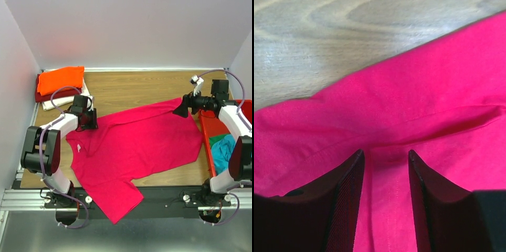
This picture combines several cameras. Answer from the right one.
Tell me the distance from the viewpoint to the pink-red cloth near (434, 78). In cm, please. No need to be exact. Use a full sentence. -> The camera is separated from the pink-red cloth near (434, 78) by 15 centimeters.
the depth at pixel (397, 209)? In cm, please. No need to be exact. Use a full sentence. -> From the lens, pixel (397, 209) is about 18 centimeters away.
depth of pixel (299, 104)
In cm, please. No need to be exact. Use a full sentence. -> The camera is separated from pixel (299, 104) by 14 centimeters.
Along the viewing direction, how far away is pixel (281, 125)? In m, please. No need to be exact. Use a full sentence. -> Relative to the camera, pixel (281, 125) sits at a depth of 0.14 meters.
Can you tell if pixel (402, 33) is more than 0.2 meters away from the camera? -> no
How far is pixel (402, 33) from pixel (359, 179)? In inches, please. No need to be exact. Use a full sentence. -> Going straight from pixel (402, 33) to pixel (359, 179) covers 4 inches.
